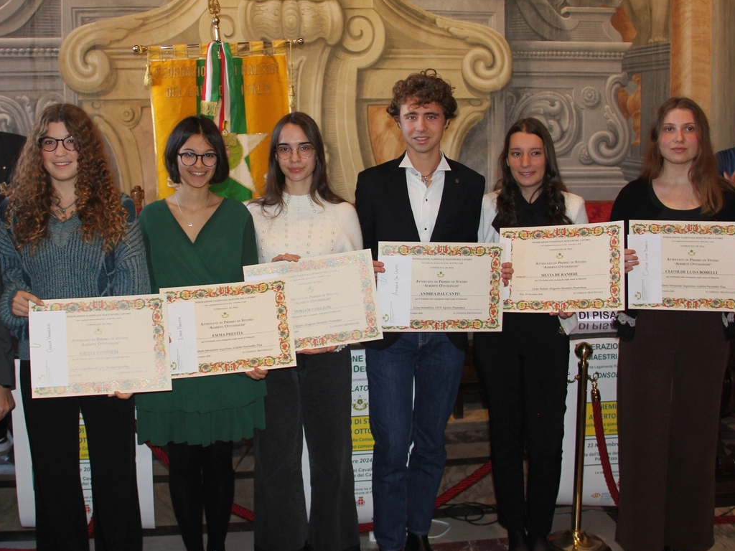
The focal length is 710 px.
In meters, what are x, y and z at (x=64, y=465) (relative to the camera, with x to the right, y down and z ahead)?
(-1.07, 0.67, 2.38)

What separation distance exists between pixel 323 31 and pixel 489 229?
3518 millimetres

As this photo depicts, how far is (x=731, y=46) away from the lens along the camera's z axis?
20.5 ft

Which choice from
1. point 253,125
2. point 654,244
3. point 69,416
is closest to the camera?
point 69,416

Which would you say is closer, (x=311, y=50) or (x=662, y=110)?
(x=662, y=110)

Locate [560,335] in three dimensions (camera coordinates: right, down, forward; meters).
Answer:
(0.77, 0.24, 2.93)

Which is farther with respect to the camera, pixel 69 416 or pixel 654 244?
pixel 654 244

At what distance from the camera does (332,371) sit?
277cm

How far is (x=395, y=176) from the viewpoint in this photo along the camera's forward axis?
2.81m

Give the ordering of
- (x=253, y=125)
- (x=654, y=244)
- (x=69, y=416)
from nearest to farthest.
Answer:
1. (x=69, y=416)
2. (x=654, y=244)
3. (x=253, y=125)

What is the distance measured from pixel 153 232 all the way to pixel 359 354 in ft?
4.41

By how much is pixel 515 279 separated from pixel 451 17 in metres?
3.97

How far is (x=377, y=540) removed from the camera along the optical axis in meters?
2.95

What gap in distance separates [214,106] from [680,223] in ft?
12.5

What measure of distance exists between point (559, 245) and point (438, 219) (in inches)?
19.0

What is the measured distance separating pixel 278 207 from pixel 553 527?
2132 mm

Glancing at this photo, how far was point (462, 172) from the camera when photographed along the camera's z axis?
2.85 m

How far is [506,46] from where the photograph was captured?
6.19 metres

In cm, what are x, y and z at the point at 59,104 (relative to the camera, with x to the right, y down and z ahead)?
(-103, -58, 229)

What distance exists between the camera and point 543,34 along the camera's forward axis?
6339 mm

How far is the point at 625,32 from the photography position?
6.48m

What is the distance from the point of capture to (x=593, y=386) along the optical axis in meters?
3.39

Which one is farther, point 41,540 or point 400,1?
point 400,1
